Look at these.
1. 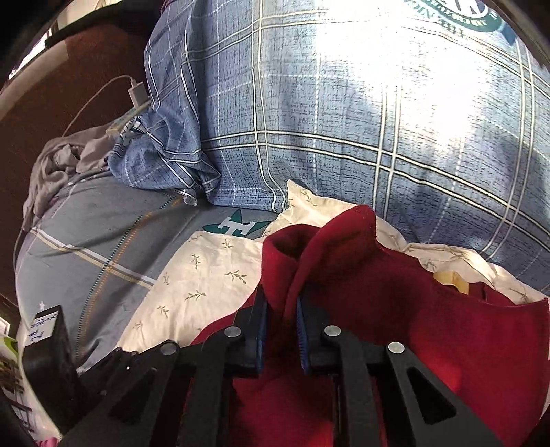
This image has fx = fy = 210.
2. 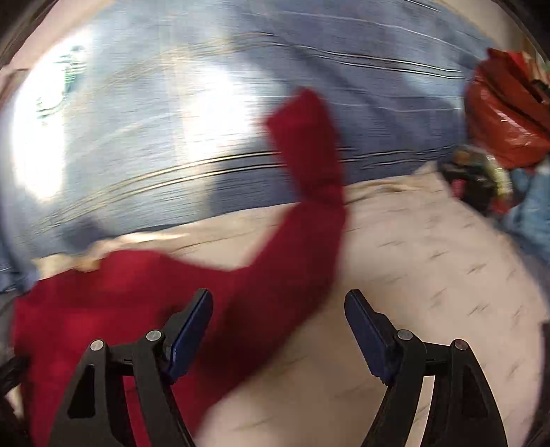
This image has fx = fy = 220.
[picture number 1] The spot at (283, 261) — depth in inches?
4.0 inches
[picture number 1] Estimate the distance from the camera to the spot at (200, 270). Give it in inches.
9.6 inches
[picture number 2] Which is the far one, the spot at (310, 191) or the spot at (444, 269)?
The spot at (310, 191)
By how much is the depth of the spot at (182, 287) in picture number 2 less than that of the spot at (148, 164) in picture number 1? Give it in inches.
3.5 inches
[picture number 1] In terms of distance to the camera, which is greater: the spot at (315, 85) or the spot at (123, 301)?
The spot at (123, 301)
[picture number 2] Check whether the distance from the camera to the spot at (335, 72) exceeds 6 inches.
Yes
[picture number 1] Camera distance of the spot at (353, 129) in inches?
7.0 inches
